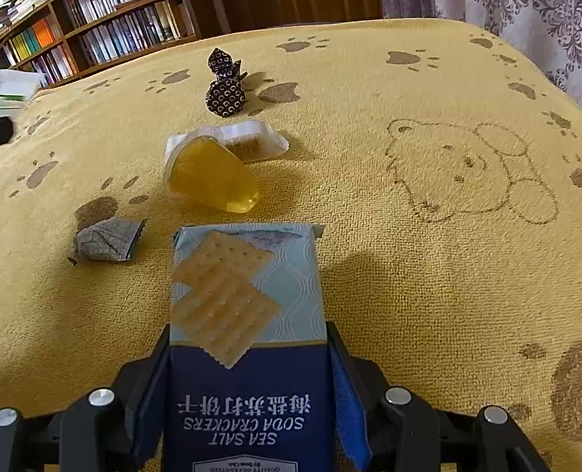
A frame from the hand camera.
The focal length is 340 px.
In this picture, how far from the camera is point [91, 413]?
roughly 61 mm

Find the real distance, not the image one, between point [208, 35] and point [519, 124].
roughly 1587 mm

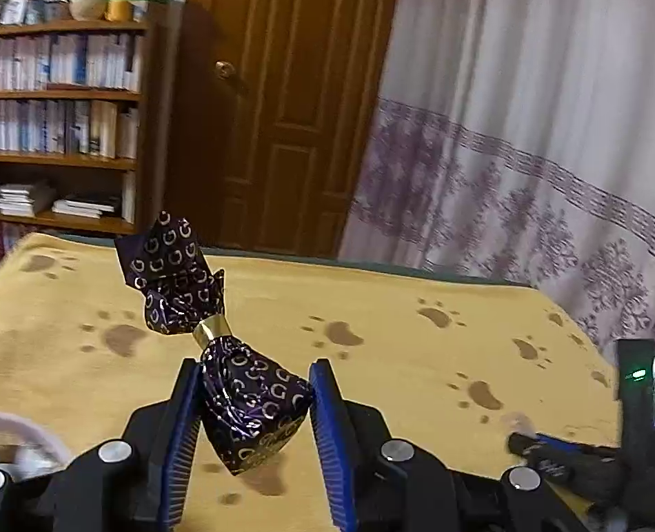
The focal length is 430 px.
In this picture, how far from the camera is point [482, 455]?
roughly 335 mm

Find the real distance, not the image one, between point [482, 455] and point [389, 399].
roughly 103 mm

